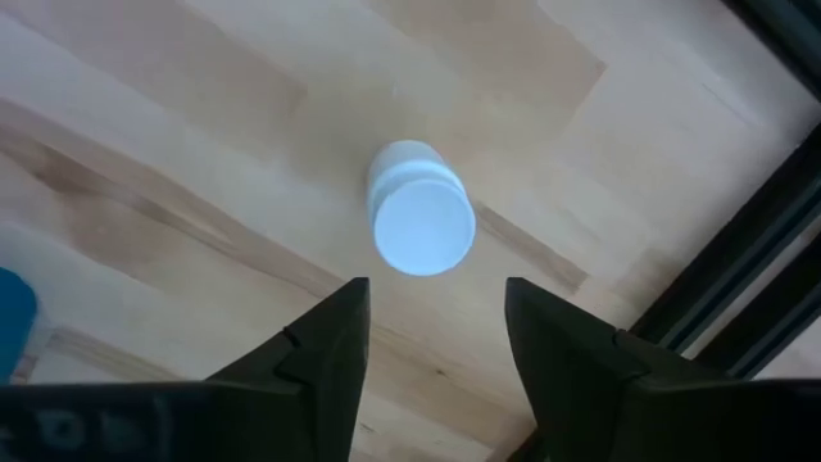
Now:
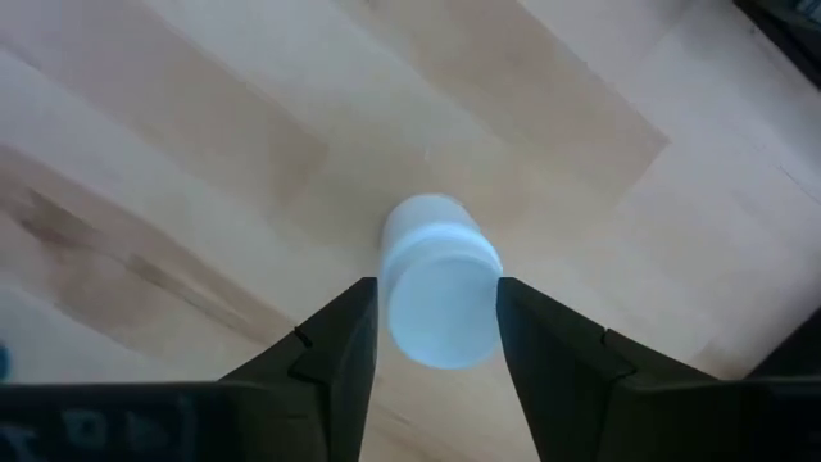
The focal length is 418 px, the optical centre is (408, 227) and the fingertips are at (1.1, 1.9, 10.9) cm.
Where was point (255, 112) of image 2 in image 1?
[244, 65]
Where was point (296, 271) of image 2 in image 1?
[290, 206]
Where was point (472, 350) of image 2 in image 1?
[450, 255]
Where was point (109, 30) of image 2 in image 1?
out of view
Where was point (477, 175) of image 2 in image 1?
[444, 114]
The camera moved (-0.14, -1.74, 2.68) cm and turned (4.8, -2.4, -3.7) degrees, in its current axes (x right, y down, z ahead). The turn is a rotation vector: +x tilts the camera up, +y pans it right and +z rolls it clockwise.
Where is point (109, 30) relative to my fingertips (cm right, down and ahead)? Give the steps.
Match in image 1: out of view, so can't triangulate
Depth ≈ 15.7 cm
Right of the camera ≈ -11.4 cm
Down from the camera ≈ -7.5 cm
Offset = (right, down, depth) - fingertips = (-11.4, -7.5, 15.7) - (1.1, 1.9, 10.9) = (-12.5, -9.4, 4.8) cm
Would closing now pinch that exact spot? no
